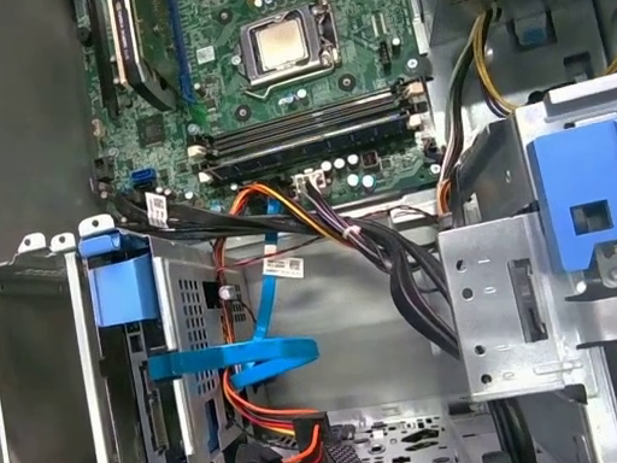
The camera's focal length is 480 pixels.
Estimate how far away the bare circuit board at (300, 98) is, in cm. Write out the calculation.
Physical size ≈ 25.0 cm
Edge pixels: (90, 98), (424, 98)
Apparent size = 424 - 90 = 334 px
Distance from the camera = focal length · physical size / apparent size = 480 · 25.0 / 334 = 35.9 cm
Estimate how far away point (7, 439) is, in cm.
20.8
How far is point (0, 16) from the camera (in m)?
0.285
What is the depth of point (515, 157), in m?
0.176
